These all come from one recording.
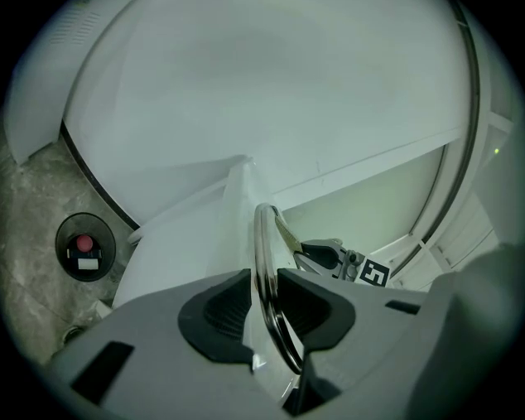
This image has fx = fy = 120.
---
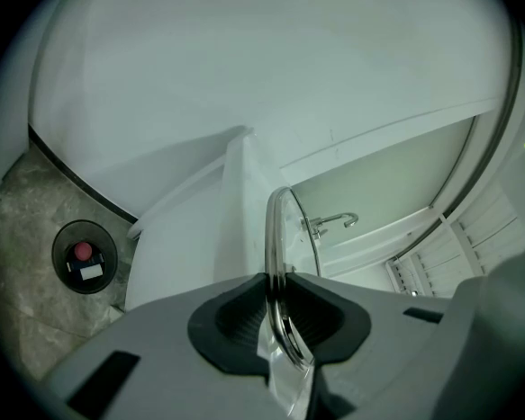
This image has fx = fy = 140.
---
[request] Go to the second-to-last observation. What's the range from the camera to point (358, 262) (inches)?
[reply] 8.0 inches
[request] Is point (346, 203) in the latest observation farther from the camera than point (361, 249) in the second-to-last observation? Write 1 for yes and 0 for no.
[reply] 0
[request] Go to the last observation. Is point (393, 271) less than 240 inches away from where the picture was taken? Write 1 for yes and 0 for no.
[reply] 1
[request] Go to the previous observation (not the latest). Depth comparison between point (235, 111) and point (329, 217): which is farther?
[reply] point (329, 217)
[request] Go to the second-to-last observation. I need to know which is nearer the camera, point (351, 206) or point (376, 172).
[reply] point (376, 172)
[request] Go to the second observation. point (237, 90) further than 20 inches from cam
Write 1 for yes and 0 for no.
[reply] 0
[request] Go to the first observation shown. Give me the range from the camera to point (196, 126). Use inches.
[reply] 11.8 inches
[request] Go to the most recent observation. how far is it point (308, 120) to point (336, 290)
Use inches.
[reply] 15.0 inches
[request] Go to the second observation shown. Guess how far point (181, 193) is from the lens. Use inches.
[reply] 15.5 inches
